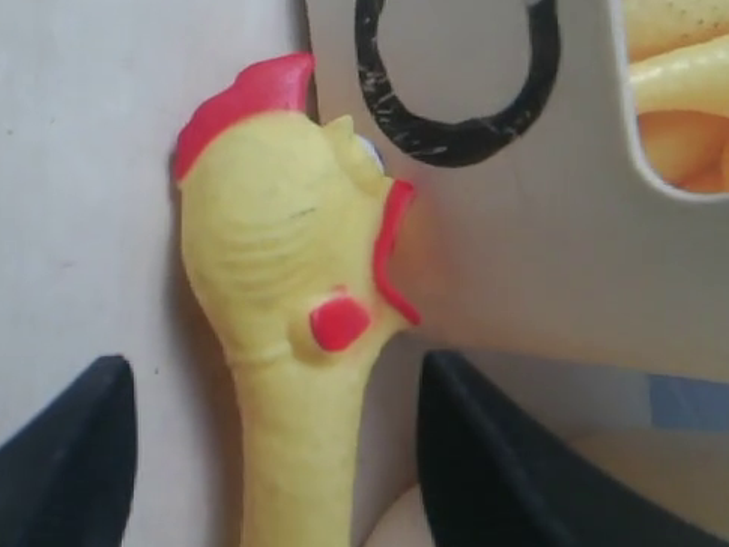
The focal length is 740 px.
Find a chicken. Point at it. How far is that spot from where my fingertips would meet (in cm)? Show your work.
Where the fingertips would meet: pixel (275, 405), depth ≈ 12.0 cm
Chicken: pixel (292, 211), depth ≈ 16.5 cm
Ahead = object depth - fingertip depth = 16.5 - 12.0 = 4.5 cm
Right of the fingertips ≈ 0.4 cm
Down from the fingertips ≈ -3.1 cm
Total distance = √(ahead² + right² + down²) = √(4.5² + 0.4² + (-3.1)²) = 5.5 cm
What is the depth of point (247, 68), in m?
0.184
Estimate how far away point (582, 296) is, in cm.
16.5
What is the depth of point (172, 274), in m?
0.181
